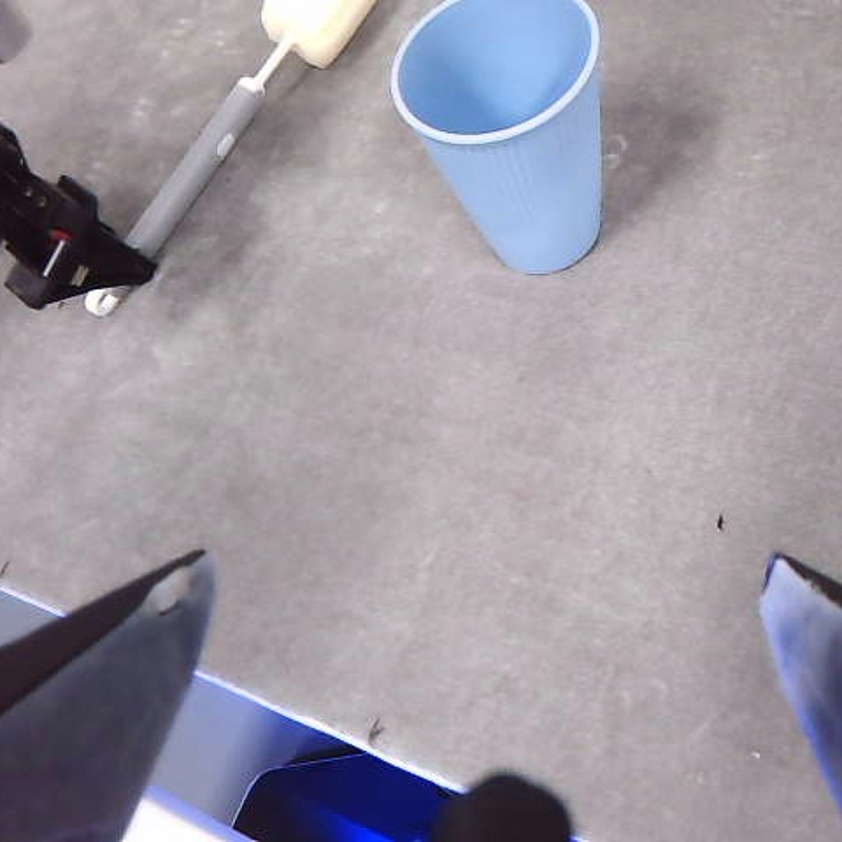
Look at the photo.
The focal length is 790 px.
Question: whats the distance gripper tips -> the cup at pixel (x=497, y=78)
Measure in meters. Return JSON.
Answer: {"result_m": 0.283}

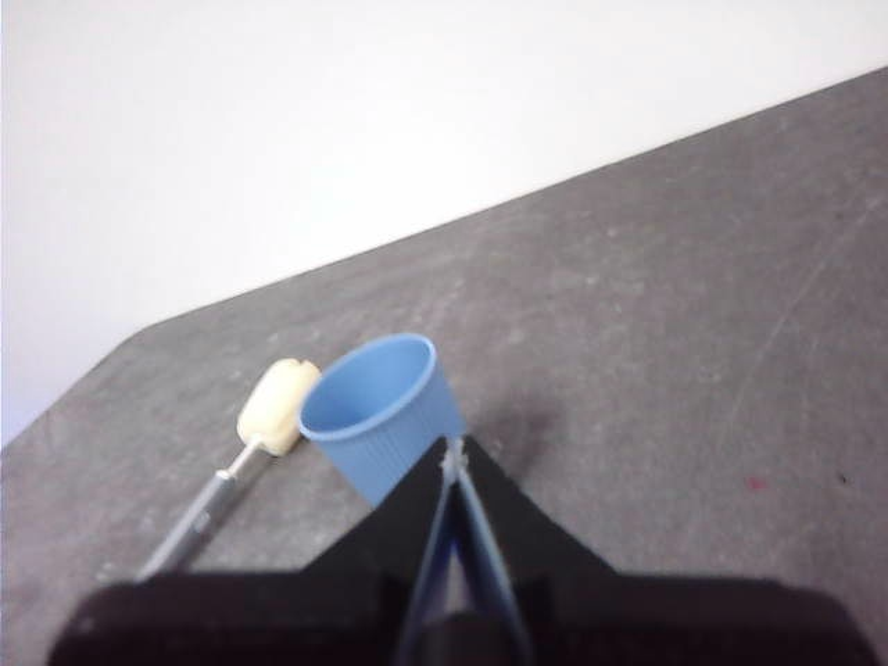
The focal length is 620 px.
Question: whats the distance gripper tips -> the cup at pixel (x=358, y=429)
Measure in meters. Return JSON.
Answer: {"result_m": 0.171}

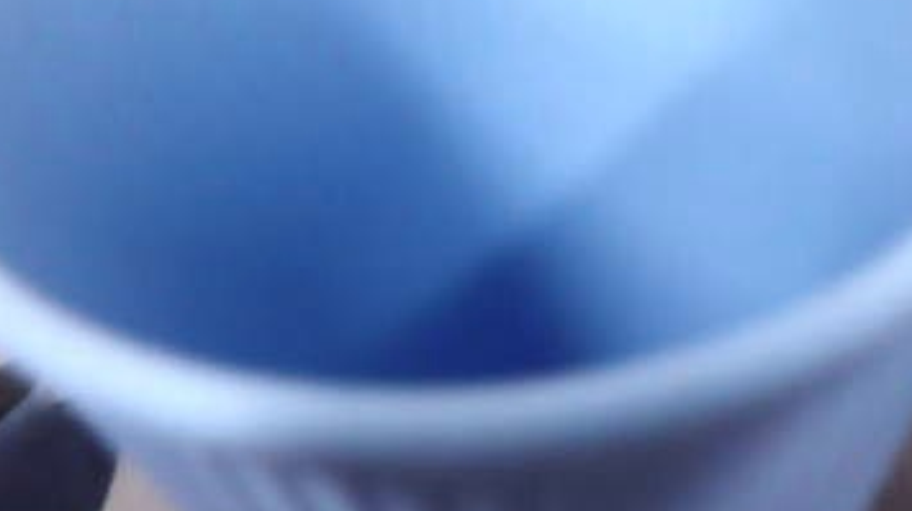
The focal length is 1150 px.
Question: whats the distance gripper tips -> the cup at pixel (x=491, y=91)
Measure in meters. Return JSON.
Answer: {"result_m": 0.030}

